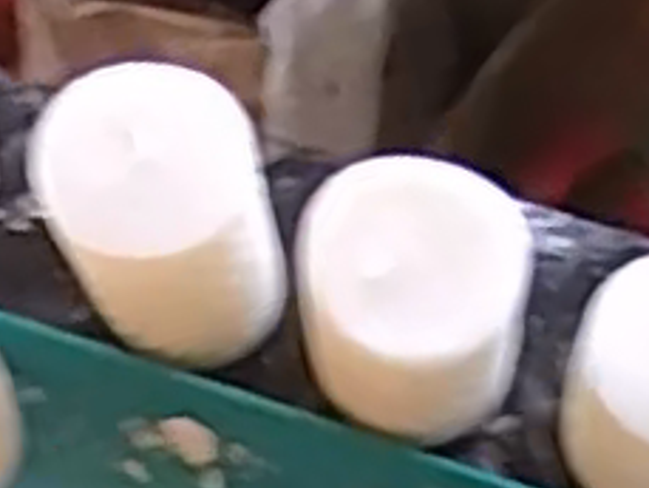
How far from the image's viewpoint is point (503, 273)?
508 mm

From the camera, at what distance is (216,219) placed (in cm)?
52.6

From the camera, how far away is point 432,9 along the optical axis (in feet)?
4.28

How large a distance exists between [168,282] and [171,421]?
60 mm

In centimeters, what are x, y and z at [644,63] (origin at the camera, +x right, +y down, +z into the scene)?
(26.4, -14.9, 138.5)

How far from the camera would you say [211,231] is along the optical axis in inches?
20.67

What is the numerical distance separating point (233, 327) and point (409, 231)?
100 mm

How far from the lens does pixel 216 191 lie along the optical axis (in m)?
0.53

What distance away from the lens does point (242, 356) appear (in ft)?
1.99

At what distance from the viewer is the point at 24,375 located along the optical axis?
593 millimetres

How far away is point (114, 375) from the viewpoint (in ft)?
1.92

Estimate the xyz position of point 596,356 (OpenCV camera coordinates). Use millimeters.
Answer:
(84, 34, 512)

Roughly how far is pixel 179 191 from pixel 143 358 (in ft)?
0.26

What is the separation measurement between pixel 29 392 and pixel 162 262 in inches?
3.79

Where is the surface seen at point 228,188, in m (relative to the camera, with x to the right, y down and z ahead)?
(-0.030, -0.017, 0.533)

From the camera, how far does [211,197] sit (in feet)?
1.73

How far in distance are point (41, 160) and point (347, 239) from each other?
10.0 cm
